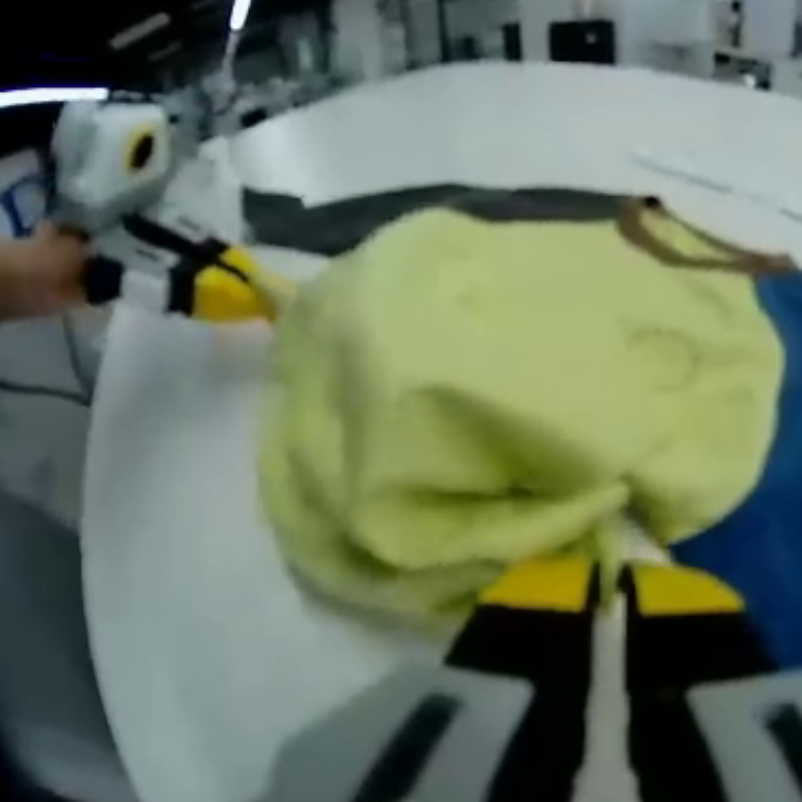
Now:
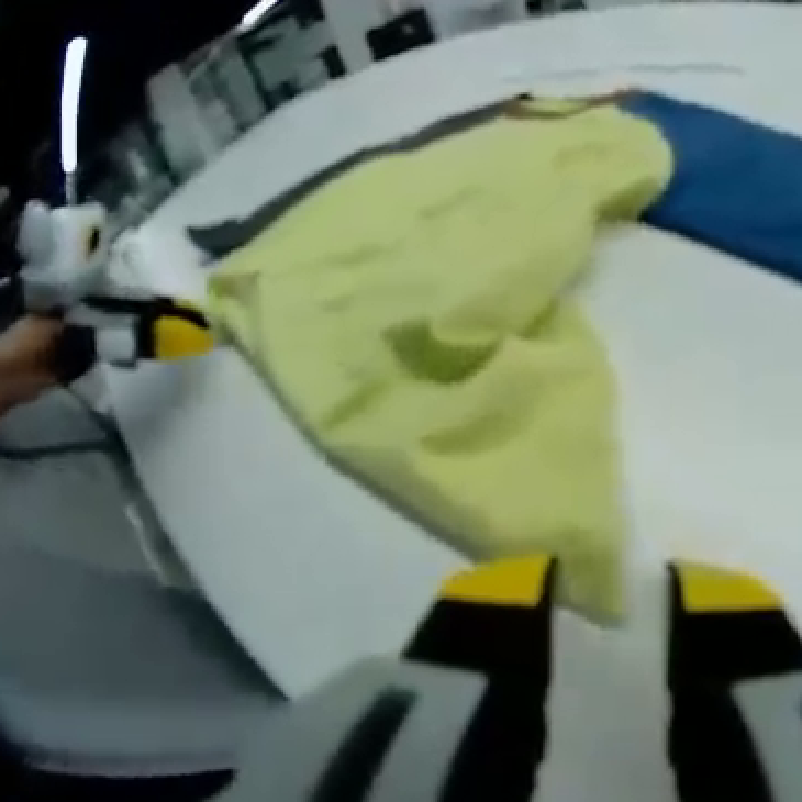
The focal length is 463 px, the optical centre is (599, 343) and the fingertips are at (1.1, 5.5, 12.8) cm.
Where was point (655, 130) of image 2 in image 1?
[780, 355]
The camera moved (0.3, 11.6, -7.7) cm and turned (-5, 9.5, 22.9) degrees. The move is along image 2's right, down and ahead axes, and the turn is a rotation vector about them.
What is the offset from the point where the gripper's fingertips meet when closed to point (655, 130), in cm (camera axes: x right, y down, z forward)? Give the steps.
In image 1: (780, 355)
Lens distortion: too large to triangulate
Depth by eye ≈ 29.4 cm
Right of the camera ≈ 3.9 cm
Down from the camera ≈ -14.8 cm
Offset = (right, down, depth) - fingertips = (3.9, -14.8, 29.4) - (1.1, 5.5, 12.8) = (2.8, -20.3, 16.6) cm
Between the fingers? no
